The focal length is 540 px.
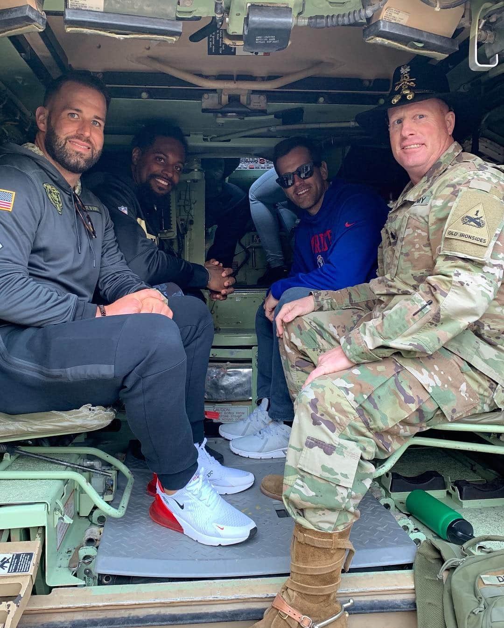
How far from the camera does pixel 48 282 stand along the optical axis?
217 cm

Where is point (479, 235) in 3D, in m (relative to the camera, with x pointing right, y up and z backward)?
(0.77, 0.26, -1.82)

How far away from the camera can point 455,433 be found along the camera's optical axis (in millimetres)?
2930

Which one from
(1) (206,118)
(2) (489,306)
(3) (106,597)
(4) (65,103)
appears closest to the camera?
(3) (106,597)

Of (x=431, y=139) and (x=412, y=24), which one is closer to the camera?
(x=412, y=24)

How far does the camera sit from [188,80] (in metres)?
2.76

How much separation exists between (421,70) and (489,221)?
3.19 feet

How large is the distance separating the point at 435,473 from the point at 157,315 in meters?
1.48

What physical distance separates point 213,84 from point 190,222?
51.7 inches

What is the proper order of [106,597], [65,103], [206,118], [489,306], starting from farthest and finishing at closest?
[206,118] → [65,103] → [489,306] → [106,597]

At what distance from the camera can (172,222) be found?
389 centimetres

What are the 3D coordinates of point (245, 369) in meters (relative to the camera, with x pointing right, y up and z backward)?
(-0.04, -0.33, -3.25)

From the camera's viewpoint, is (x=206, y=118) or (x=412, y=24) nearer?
(x=412, y=24)

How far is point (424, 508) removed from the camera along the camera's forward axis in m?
2.20

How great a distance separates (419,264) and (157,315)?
1031 millimetres

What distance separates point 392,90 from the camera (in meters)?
2.51

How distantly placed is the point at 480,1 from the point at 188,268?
6.47ft

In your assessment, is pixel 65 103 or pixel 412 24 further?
pixel 65 103

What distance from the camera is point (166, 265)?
9.96ft

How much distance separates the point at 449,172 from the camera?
7.01 ft

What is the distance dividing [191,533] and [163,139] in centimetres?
244

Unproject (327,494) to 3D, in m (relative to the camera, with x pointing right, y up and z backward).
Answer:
(0.23, -0.56, -1.66)

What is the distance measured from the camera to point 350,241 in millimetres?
2949
